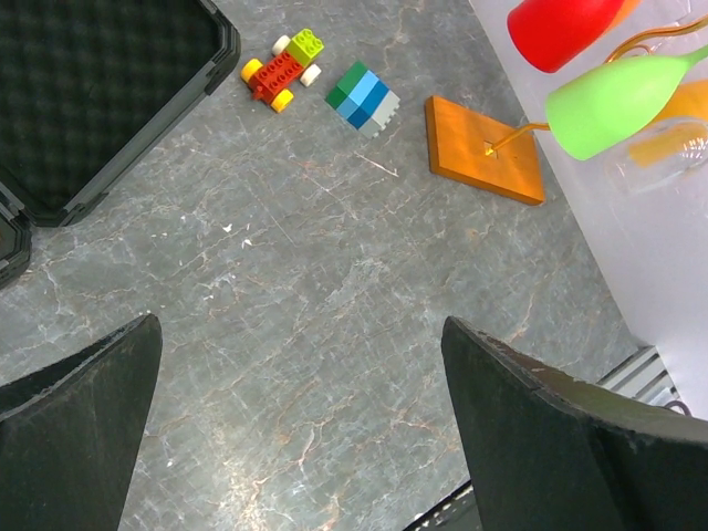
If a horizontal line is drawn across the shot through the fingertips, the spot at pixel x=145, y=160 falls above it.
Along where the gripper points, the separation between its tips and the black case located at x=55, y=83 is 258 millimeters.
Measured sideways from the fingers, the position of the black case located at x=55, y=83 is 189 millimeters left.
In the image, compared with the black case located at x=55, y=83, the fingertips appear lower.
